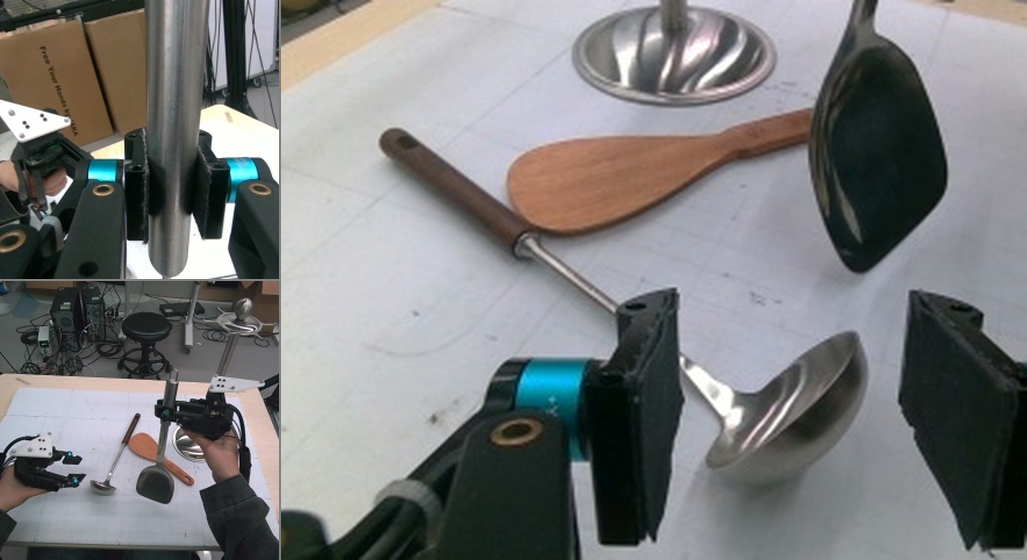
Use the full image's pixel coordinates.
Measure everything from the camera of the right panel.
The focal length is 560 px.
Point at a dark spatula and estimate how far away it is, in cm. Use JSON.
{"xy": [878, 145], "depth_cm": 24.5}
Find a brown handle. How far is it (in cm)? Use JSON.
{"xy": [451, 191], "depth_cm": 28.6}
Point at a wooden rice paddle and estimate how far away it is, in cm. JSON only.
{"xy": [618, 178], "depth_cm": 31.0}
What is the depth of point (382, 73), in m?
0.379
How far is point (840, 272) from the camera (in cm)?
28.3
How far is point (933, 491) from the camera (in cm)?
21.3
